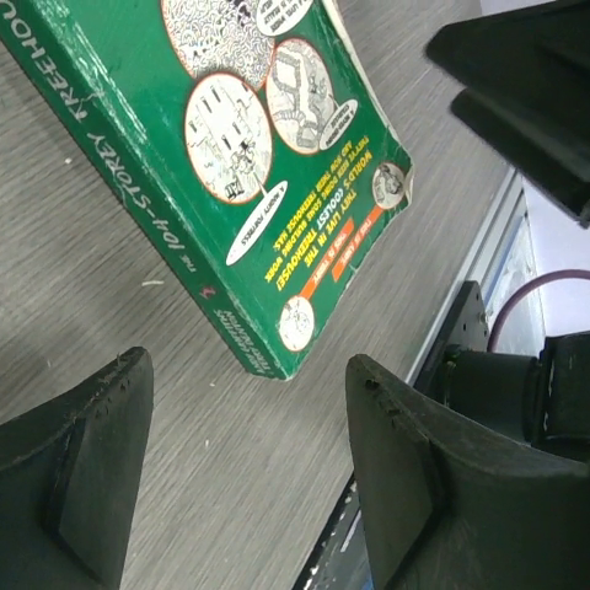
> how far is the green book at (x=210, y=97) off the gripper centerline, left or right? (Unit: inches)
0.5in left
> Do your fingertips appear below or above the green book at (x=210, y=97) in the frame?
below
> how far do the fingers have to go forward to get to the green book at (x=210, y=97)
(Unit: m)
0.082m
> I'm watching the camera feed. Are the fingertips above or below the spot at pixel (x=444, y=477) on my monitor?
above
